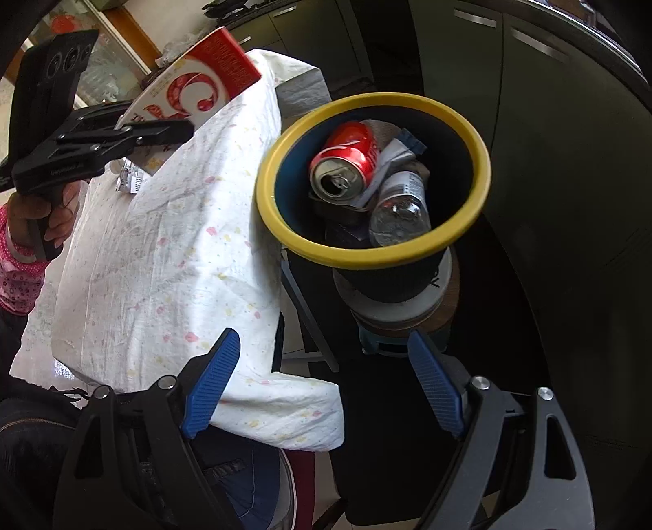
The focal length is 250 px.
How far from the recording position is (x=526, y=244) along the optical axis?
0.511m

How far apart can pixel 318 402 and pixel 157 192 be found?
0.292m

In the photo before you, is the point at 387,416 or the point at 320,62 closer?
the point at 387,416

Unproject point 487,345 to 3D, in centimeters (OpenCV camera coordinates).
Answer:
(50.1, 24.1, 62.0)

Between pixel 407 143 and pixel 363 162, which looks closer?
pixel 363 162

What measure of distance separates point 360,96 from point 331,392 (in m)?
0.333

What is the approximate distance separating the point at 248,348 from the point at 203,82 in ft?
0.704

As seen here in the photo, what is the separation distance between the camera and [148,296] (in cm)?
17.7

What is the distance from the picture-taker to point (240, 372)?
0.178 metres

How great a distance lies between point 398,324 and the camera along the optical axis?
408 millimetres

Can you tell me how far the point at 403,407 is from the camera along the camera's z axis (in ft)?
2.137

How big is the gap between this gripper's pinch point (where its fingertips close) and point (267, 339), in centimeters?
12.3

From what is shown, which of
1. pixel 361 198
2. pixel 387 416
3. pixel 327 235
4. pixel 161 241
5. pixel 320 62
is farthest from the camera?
pixel 320 62

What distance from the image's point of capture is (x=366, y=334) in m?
0.539

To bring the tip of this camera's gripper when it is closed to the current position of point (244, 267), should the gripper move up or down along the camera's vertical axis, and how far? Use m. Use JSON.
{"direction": "up", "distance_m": 0.036}

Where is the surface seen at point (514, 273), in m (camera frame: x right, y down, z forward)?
(0.633, 0.024, 0.656)

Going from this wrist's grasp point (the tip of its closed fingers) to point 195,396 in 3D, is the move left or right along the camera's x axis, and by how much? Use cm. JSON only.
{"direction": "left", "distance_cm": 4.3}

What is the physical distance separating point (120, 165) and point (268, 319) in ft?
1.344

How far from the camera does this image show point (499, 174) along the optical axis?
52.8cm

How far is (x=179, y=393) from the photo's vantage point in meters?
0.065

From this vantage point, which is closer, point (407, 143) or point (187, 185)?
point (187, 185)

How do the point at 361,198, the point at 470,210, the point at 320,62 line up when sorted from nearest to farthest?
the point at 470,210, the point at 361,198, the point at 320,62

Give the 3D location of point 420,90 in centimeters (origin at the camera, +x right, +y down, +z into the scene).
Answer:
(37.3, -67.7, 73.7)

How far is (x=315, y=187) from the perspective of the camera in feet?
0.799

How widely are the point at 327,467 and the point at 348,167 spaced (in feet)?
2.863

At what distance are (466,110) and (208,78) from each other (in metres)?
0.718

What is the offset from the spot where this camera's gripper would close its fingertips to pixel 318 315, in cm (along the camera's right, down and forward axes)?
(-1.8, 13.2, 73.0)
